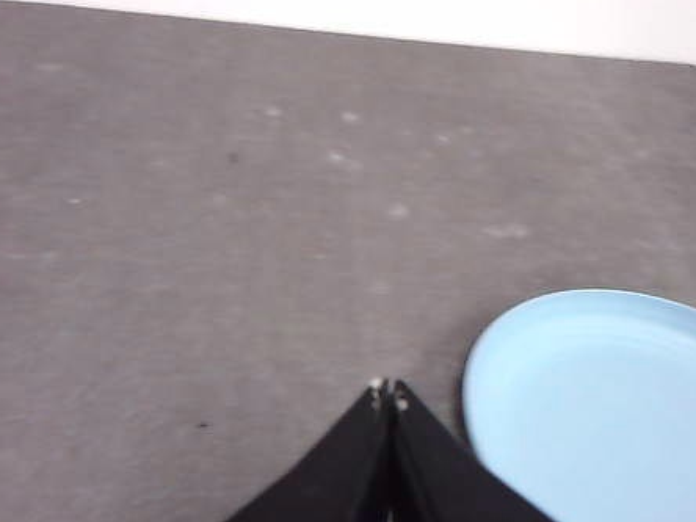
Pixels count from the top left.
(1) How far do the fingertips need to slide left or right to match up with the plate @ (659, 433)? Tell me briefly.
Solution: Just about 14.0 centimeters right.
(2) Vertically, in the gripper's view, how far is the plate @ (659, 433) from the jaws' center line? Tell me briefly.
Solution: Target offset 14.0 centimeters down.
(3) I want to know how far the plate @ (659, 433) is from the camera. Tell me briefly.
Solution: Estimated at 36.8 centimeters.
